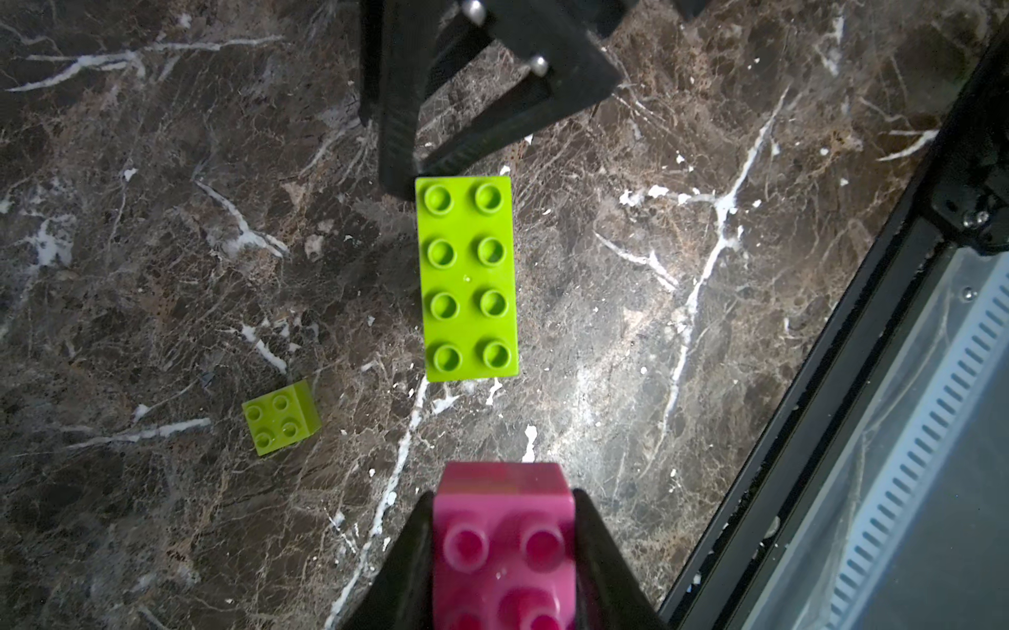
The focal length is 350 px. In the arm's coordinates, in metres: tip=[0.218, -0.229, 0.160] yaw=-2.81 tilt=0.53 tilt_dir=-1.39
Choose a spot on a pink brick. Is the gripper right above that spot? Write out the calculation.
Pink brick: at (502, 506)
Going straight down, the gripper lands at: (496, 505)
Error right in the picture ~ -0.001 m
Error up in the picture ~ 0.008 m
Picture right, in the arm's axes = (cos(yaw), sin(yaw)) = (cos(-2.81), sin(-2.81)) = (-0.946, -0.326)
Picture up, in the arm's axes = (-sin(yaw), cos(yaw)) = (0.326, -0.946)
Move = error right * picture right + error up * picture up = -0.001 * (-0.946, -0.326) + 0.008 * (0.326, -0.946) = (0.004, -0.007) m
Goal = tip + move = (0.218, -0.229) + (0.004, -0.007) = (0.222, -0.236) m
Distance to move = sqrt(0.004**2 + (-0.007)**2) = 0.008 m
Lined up (within 0.02 m)? 0.008 < 0.02, so yes
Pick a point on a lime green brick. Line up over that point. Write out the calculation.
Lime green brick: at (464, 206)
Going straight down, the gripper lands at: (496, 505)
Error right in the picture ~ -0.010 m
Error up in the picture ~ 0.083 m
Picture right, in the arm's axes = (cos(yaw), sin(yaw)) = (cos(-2.81), sin(-2.81)) = (-0.946, -0.326)
Picture up, in the arm's axes = (-sin(yaw), cos(yaw)) = (0.326, -0.946)
Move = error right * picture right + error up * picture up = -0.010 * (-0.946, -0.326) + 0.083 * (0.326, -0.946) = (0.037, -0.075) m
Goal = tip + move = (0.218, -0.229) + (0.037, -0.075) = (0.255, -0.304) m
Distance to move = sqrt(0.037**2 + (-0.075)**2) = 0.084 m
Lined up before moving (within 0.02 m)? 0.084 >= 0.02, so no
